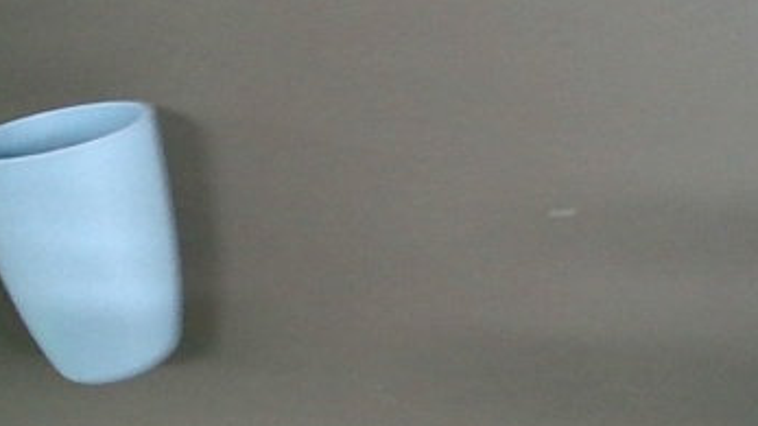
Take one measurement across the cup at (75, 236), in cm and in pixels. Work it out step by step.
Physical size ~ 12.3 cm
Edges: (48, 111), (107, 380)
Size in pixels = sqrt((107 - 48)**2 + (380 - 111)**2) = 275 px
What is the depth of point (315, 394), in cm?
41.6
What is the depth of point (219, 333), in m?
0.407
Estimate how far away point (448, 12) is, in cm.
36.9
